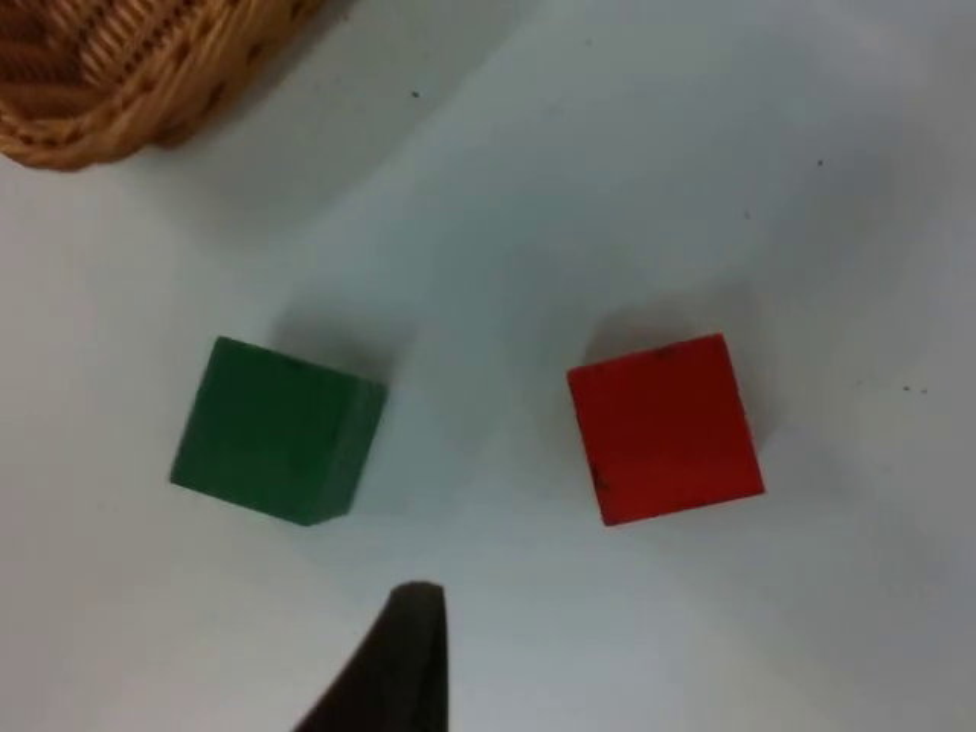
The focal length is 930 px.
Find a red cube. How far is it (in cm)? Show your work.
Pixel: (659, 412)
Edge pixels: (586, 450), (744, 412)
Size in pixels = √((744 − 586)² + (450 − 412)²) = 163 px
True size ≈ 4.7 cm
Depth = focal length × true size ÷ size in pixels = 930 × 4.7 ÷ 163 = 26.8 cm
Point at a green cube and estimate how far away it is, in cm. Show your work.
Pixel: (279, 427)
Edge pixels: (194, 407), (363, 462)
Size in pixels = √((363 − 194)² + (462 − 407)²) = 178 px
True size ≈ 6.1 cm
Depth = focal length × true size ÷ size in pixels = 930 × 6.1 ÷ 178 = 31.9 cm
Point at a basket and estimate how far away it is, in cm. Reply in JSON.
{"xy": [107, 80], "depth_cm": 34.8}
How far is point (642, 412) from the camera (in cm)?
27.9
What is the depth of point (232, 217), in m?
0.350
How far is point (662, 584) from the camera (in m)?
0.322
